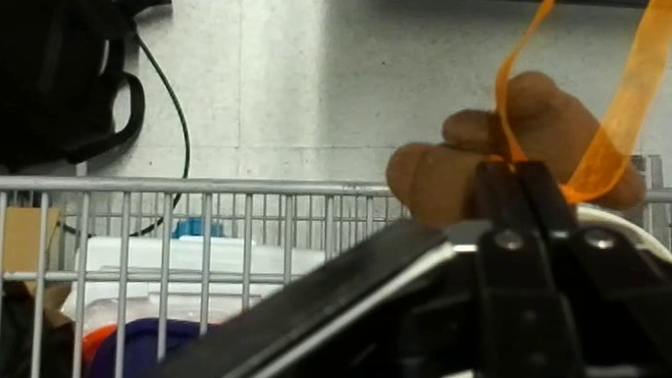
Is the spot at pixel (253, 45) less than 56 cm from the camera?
No

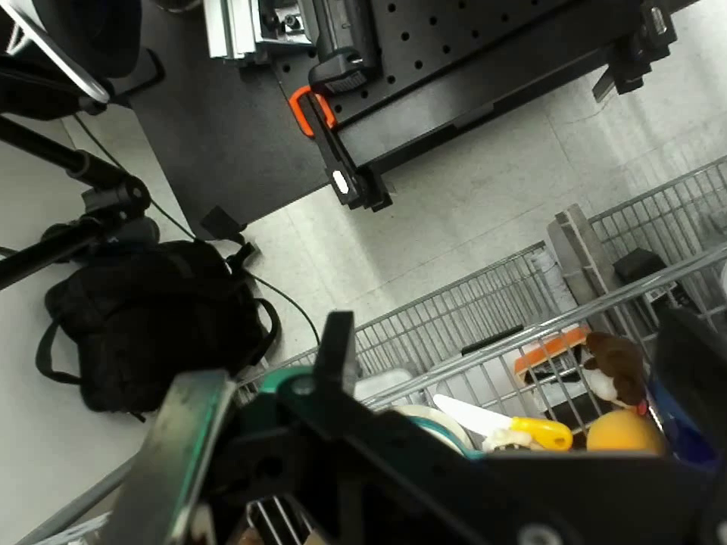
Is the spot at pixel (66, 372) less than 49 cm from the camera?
No

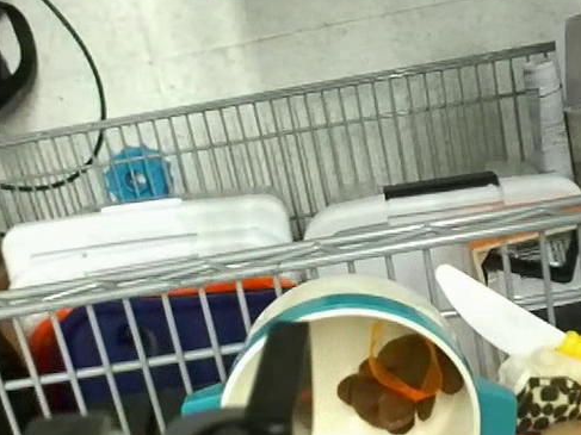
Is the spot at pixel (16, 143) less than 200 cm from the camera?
Yes

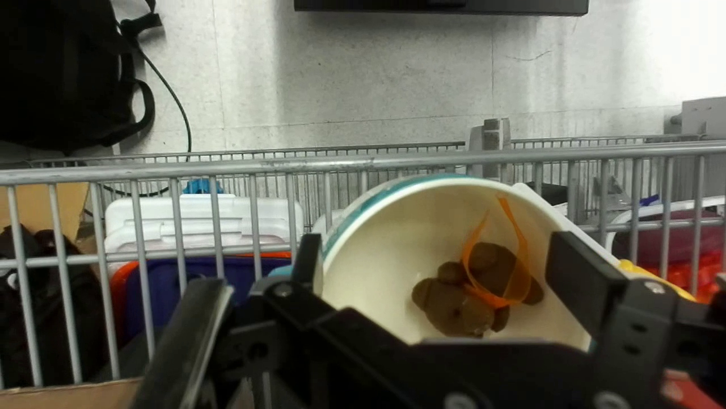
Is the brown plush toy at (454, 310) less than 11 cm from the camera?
No

